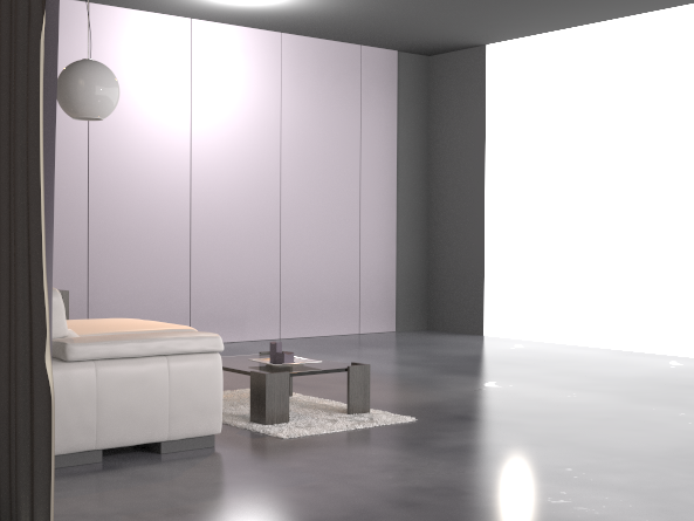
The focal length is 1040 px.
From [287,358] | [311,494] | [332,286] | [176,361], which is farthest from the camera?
[332,286]

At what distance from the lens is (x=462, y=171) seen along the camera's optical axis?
10954mm

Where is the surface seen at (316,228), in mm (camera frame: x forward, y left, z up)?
(10429, 306, 318)

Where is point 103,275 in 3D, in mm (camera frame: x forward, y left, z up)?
(9020, 2115, -132)

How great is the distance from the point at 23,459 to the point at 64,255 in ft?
21.7

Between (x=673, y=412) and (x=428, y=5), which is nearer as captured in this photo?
(x=673, y=412)

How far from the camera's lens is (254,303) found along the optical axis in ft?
32.8

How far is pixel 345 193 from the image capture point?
419 inches

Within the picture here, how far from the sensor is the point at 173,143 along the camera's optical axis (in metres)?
9.42

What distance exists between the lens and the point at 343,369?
18.7 ft

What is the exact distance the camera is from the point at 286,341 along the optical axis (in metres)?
10.00

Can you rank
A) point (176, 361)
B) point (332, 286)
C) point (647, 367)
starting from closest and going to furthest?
point (176, 361) < point (647, 367) < point (332, 286)

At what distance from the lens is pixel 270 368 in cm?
569

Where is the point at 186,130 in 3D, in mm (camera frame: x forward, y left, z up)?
(9494, 1468, 1190)

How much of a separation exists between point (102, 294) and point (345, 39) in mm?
3579

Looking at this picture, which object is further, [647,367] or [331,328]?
[331,328]

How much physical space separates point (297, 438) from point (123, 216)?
180 inches

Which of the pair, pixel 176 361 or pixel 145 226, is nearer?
pixel 176 361

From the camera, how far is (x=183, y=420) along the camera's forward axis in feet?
15.5

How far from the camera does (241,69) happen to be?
9.85 meters

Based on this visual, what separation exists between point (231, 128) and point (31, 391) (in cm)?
754

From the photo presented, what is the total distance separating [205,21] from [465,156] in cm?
309

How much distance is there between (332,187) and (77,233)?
278cm
